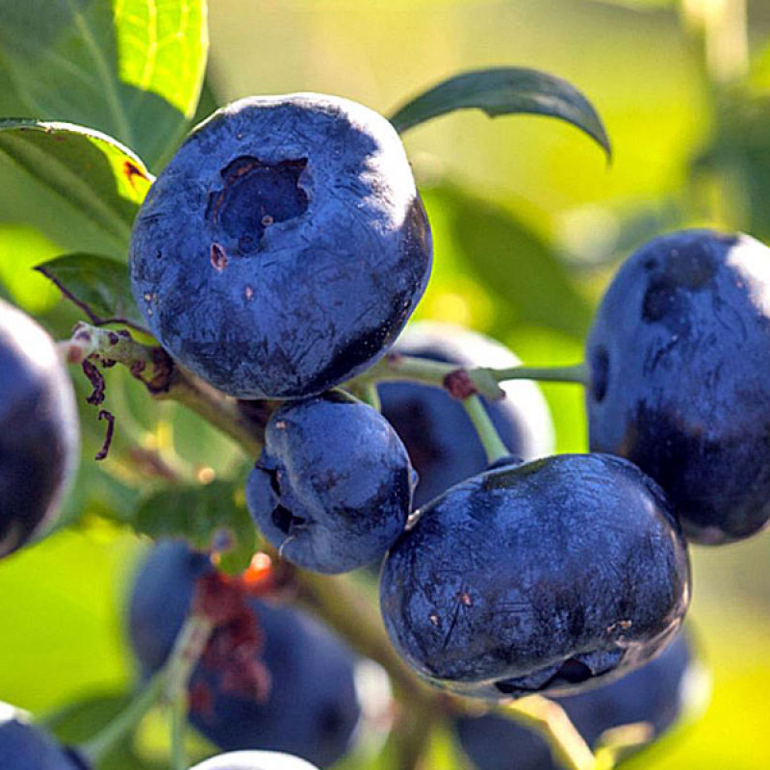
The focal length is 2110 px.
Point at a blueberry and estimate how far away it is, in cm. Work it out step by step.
Position in the image: (536, 578)
Endpoints: (383, 616), (683, 541)
Size in pixels = √((683 - 383)² + (616 - 541)²) = 309 px
Physical size ≈ 1.6 cm
Depth = focal length · physical size / size in pixels = 2110 · 1.6 / 309 = 10.9 cm
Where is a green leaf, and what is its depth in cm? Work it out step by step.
Position in the image: (505, 99)
Endpoints: (394, 113), (590, 103)
Size in pixels = √((590 - 394)² + (113 - 103)²) = 196 px
Physical size ≈ 1.1 cm
Depth = focal length · physical size / size in pixels = 2110 · 1.1 / 196 = 11.8 cm
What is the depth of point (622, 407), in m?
0.12
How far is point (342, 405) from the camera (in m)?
0.11
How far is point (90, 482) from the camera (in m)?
0.15
